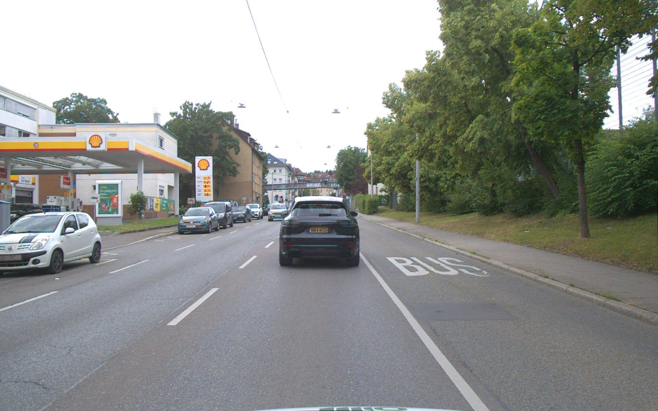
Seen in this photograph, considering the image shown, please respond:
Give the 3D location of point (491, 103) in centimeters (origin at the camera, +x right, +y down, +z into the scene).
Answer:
(707, -422, 2490)

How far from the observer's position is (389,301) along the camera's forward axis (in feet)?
28.7

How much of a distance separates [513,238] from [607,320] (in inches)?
474

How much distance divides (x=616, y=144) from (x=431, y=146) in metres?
12.1

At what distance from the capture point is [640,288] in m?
9.09

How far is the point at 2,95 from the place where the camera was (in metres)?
54.2

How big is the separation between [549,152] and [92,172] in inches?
1691

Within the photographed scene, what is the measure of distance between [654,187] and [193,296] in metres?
14.8

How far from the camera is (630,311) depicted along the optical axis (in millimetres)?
7744

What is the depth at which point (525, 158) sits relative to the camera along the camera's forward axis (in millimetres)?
23600

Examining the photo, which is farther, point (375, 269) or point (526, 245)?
point (526, 245)

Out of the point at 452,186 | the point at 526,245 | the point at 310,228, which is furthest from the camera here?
the point at 452,186

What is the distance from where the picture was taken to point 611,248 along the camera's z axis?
539 inches

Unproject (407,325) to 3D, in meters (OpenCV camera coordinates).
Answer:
(0.92, 1.48, 7.00)

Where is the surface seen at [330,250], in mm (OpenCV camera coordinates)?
(-96, 1043, 12507)

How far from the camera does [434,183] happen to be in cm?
3945

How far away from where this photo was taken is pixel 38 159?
143 ft

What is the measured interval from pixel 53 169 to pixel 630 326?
5149 centimetres

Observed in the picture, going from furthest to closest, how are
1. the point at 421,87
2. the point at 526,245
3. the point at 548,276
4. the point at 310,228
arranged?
the point at 421,87 > the point at 526,245 > the point at 310,228 > the point at 548,276

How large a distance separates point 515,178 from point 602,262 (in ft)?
44.6

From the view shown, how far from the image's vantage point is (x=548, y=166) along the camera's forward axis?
2444cm

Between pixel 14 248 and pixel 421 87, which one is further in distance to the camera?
pixel 421 87

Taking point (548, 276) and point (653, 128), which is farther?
point (653, 128)
